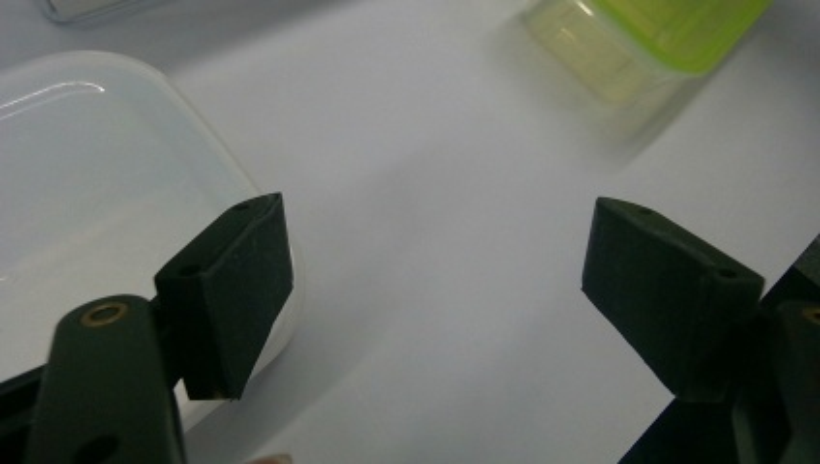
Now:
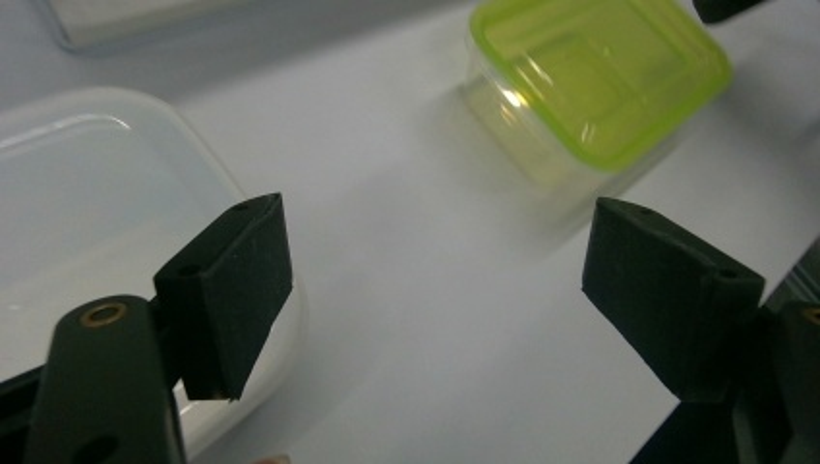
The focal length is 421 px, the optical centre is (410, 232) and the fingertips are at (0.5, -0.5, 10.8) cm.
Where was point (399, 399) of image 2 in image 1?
[407, 367]
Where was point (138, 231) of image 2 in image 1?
[136, 207]
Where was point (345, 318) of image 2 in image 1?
[352, 286]
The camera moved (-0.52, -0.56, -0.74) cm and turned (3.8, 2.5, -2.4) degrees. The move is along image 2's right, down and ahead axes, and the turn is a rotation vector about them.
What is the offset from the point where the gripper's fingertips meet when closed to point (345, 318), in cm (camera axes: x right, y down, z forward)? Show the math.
Same point in image 1: (352, 286)
Lens distortion: small
With the camera's turn undone = (352, 286) rotated by (-3.8, -2.5, 2.4) degrees = (330, 312)
Disparity in x = 330 - 345 = -15 px
Pixels from centre = 330 - 410 = -80 px
Depth = (focal length * move right - pixels from centre * move ahead) / disparity = (421 * (-0.52) - (-80) * (-0.74)) / (-15) = (-218.92 - 59.2) / (-15) = -278.12 / (-15) = 18.5 cm
Right of the camera = (x - centre x) * depth / focal length = (345 - 410) * 18.5 / 421 = -2.9 cm
Down from the camera = (y - centre y) * depth / focal length = (318 - 232) * 18.5 / 421 = 3.8 cm
From the fingertips = (right, down, depth) - fingertips = (-2.9, 3.8, 18.5) - (0.5, -0.5, 10.8) = (-3.4, 4.3, 7.7) cm
Is that point where the fingertips would close? no
